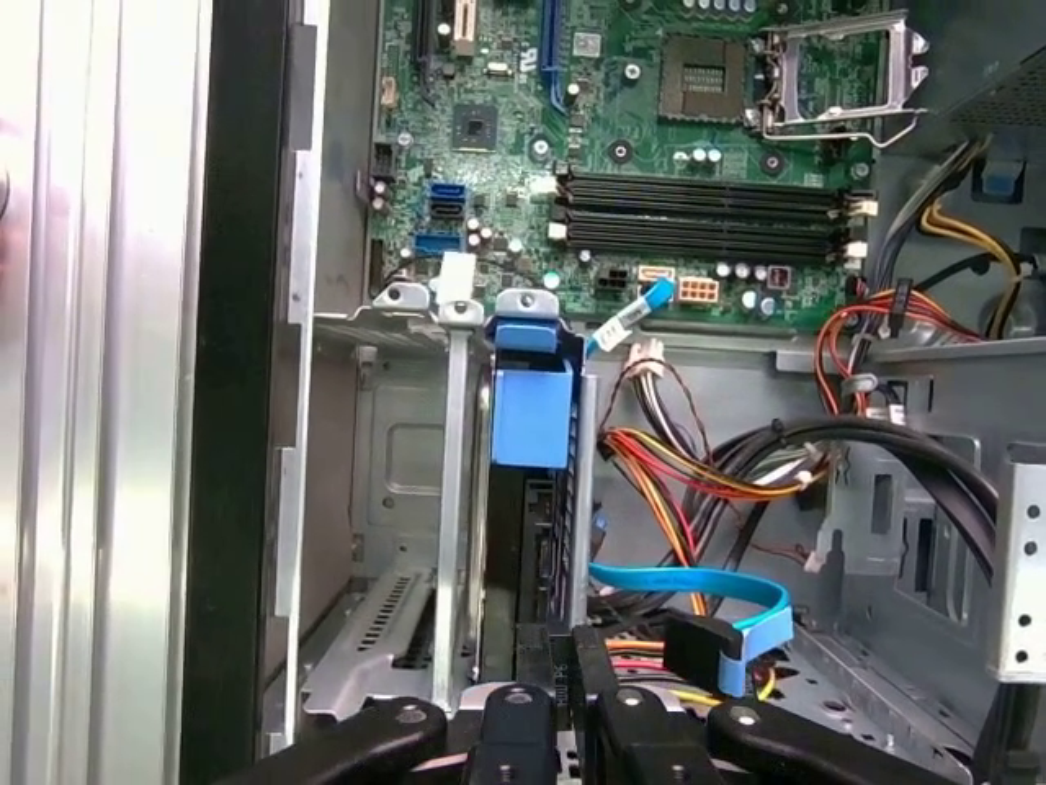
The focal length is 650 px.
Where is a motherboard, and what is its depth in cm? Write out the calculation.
Location: (572, 143)
Edges: (372, 153), (872, 166)
Apparent span = √((872 − 372)² + (166 − 153)²) = 500 px
Physical span ≈ 24.4 cm
Distance = focal length × physical span ÷ apparent span = 650 × 24.4 ÷ 500 = 31.7 cm
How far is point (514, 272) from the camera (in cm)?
31.5
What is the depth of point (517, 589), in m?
0.18
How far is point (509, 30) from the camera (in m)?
0.31
